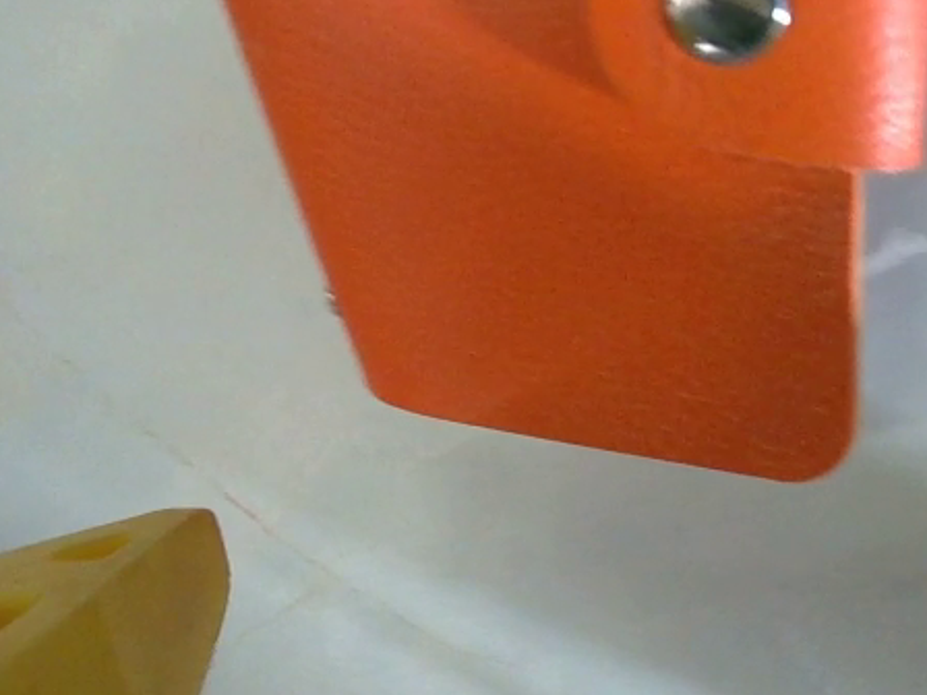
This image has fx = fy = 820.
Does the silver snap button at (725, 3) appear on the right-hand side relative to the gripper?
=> yes
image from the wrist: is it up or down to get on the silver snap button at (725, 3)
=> up
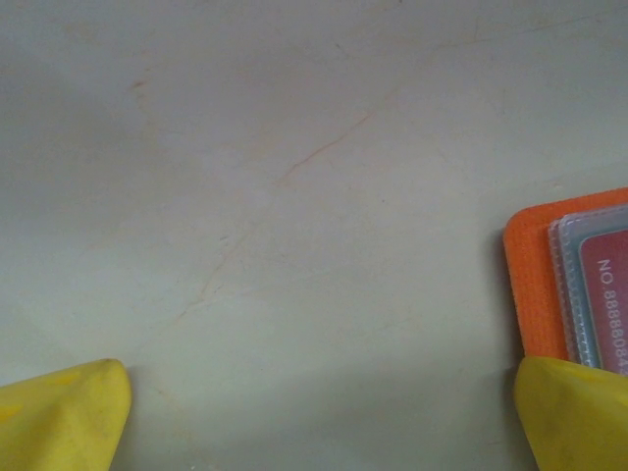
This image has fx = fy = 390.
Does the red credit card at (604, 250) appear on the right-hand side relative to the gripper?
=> yes
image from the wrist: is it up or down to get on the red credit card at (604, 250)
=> up
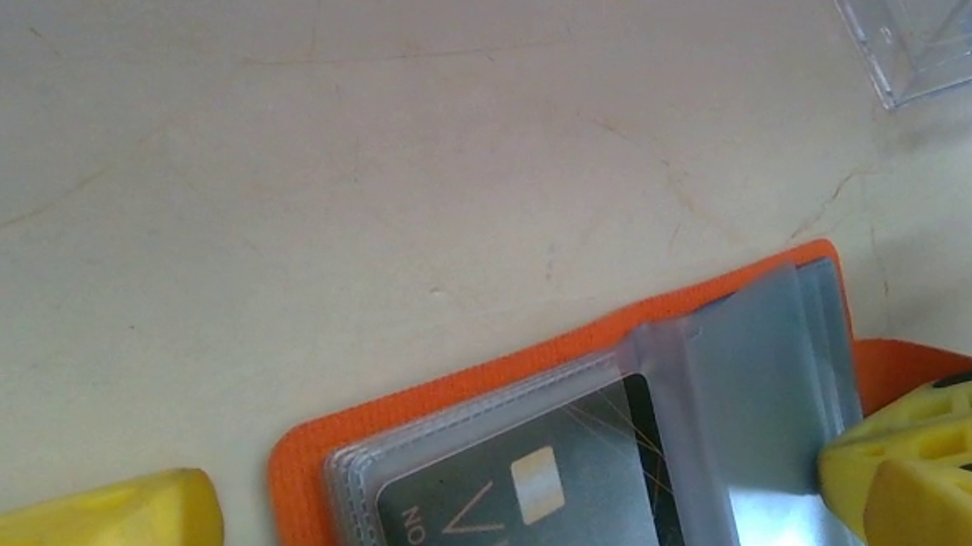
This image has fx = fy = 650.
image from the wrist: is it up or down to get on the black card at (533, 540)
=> down
